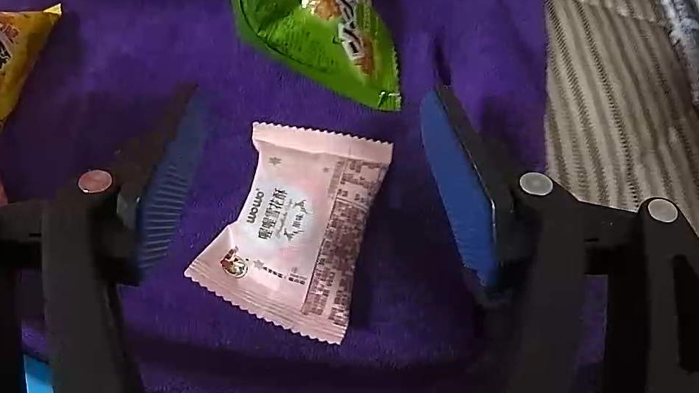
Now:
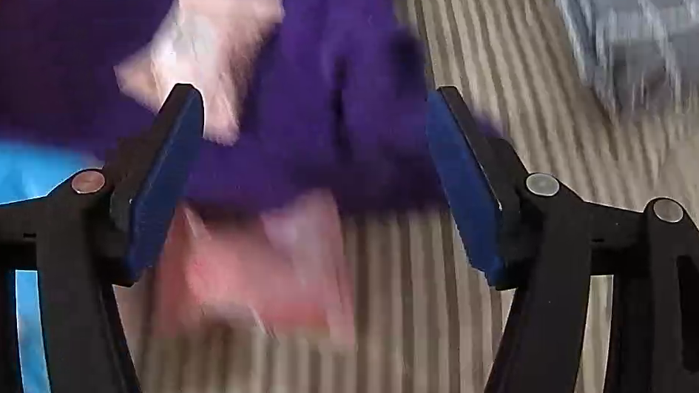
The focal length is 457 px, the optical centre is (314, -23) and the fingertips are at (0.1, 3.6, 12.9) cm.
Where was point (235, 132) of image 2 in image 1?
[341, 325]
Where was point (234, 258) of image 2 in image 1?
out of view
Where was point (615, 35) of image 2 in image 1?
out of view
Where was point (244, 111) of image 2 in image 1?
[352, 300]
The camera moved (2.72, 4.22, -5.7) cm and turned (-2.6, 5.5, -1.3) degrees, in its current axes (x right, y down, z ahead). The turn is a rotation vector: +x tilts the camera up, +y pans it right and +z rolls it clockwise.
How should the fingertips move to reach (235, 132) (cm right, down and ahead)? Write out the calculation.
In image 1: (341, 325)
Lens distortion: too large to triangulate
Depth ≈ 17.1 cm
Right of the camera ≈ -3.1 cm
Down from the camera ≈ 6.1 cm
Offset = (right, down, depth) − fingertips = (-3.1, 6.1, 17.1) − (0.1, 3.6, 12.9) = (-3.2, 2.5, 4.2) cm
Between the fingers? no
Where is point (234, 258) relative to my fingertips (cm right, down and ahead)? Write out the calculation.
In image 1: out of view, so can't triangulate
Depth ≈ 12.1 cm
Right of the camera ≈ -2.5 cm
Down from the camera ≈ 8.7 cm
Offset = (right, down, depth) − fingertips = (-2.5, 8.7, 12.1) − (0.1, 3.6, 12.9) = (-2.6, 5.1, -0.8) cm
Between the fingers? no
